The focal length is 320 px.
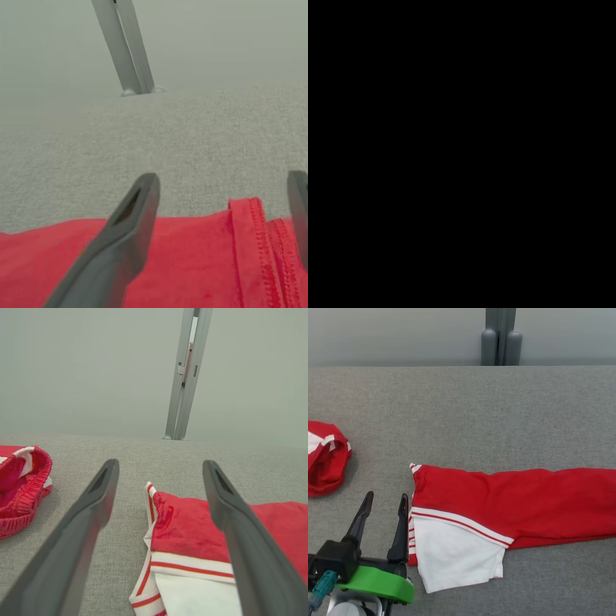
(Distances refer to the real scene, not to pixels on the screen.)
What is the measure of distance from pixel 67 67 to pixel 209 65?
0.313 metres

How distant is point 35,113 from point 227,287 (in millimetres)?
353

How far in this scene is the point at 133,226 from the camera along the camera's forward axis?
8.7 centimetres

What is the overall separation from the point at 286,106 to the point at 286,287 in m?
0.217

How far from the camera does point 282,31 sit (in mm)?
603

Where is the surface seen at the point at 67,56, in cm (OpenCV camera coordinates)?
(-18.0, -21.1, 73.4)

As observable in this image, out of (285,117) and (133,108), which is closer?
(285,117)

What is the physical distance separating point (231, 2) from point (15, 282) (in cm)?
58.3

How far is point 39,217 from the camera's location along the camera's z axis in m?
0.259

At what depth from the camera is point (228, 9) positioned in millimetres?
601

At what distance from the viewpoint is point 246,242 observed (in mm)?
168

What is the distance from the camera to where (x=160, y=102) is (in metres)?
0.392

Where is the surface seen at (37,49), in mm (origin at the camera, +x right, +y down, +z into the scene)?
(-243, -223, 738)

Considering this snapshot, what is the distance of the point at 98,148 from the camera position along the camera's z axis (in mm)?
320

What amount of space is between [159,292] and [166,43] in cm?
58.0

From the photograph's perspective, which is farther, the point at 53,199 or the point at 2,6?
the point at 2,6

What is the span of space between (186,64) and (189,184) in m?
0.488

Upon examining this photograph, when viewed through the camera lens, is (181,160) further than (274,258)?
Yes

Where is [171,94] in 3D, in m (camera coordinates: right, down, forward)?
(0.023, -0.075, 0.411)

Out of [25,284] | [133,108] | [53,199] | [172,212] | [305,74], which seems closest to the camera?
[25,284]

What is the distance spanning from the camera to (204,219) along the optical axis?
196 millimetres

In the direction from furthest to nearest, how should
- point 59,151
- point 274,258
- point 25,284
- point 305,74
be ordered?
point 305,74
point 59,151
point 25,284
point 274,258

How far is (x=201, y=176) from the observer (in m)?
0.253
